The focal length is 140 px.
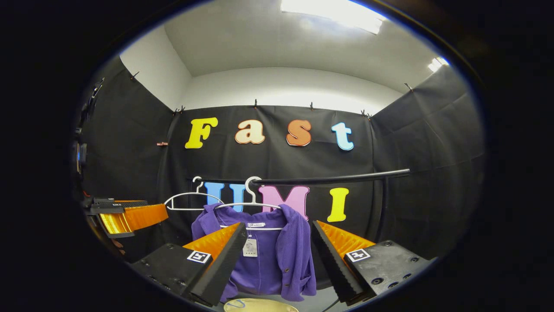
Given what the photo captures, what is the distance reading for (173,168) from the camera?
892 millimetres

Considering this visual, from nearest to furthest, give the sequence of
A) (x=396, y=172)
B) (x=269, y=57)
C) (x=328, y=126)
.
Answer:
(x=396, y=172) < (x=328, y=126) < (x=269, y=57)

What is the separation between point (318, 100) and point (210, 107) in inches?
51.04

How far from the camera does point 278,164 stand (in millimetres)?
961

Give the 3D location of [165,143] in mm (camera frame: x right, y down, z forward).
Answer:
(-973, -156, 906)

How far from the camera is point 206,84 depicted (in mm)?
1582

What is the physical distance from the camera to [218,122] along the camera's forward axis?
40.99 inches

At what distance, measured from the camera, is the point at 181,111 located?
1048mm

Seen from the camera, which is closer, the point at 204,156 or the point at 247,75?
the point at 204,156

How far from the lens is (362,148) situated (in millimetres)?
1035

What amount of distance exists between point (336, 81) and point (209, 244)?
2523 millimetres

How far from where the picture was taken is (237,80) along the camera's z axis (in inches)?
64.72

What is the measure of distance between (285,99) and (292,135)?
2.657 feet

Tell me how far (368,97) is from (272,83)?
1.609 metres

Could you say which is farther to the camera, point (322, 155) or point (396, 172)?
point (322, 155)

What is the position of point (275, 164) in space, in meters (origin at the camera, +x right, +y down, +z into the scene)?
(-0.021, 0.042, 0.959)

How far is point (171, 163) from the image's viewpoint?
2.957 feet

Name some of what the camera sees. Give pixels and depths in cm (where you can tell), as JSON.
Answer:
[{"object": "purple ribbed cardigan", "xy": [294, 255], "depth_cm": 36.3}, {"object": "empty white hanger", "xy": [190, 201]}, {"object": "black rail", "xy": [329, 179], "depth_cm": 29.8}, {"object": "hamper", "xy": [259, 305]}]
